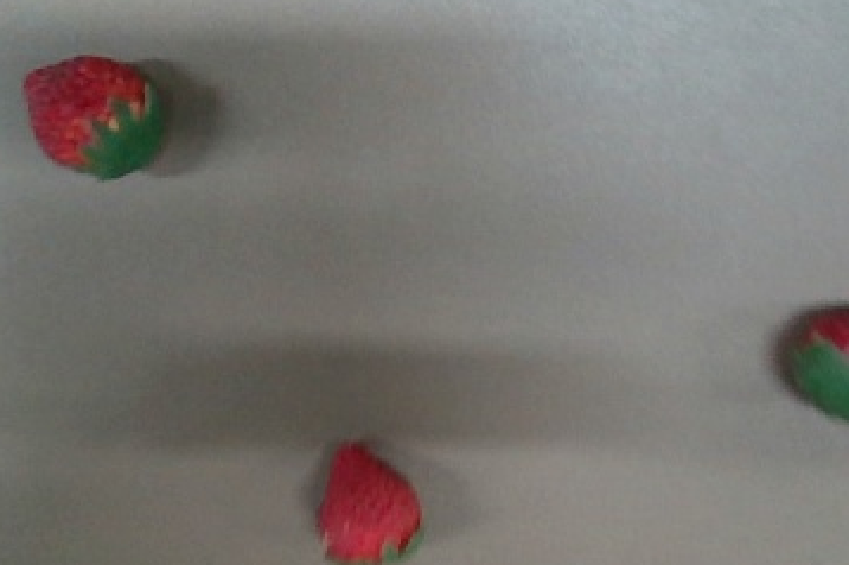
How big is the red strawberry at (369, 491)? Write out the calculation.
Physical span ~ 3.2 cm
Edge pixels: (369, 452), (369, 563)
Span in pixels = 563 - 452 = 111 px
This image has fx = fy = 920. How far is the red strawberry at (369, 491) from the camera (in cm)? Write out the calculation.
Distance = focal length * physical span / span in pixels = 920 * 3.2 / 111 = 26.5 cm
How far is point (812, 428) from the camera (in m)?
0.275
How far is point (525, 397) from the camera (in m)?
0.274
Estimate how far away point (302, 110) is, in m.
0.254
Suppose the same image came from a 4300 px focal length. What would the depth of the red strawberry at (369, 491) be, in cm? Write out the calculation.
Distance = focal length * physical span / span in pixels = 4300 * 3.2 / 111 = 124.0 cm
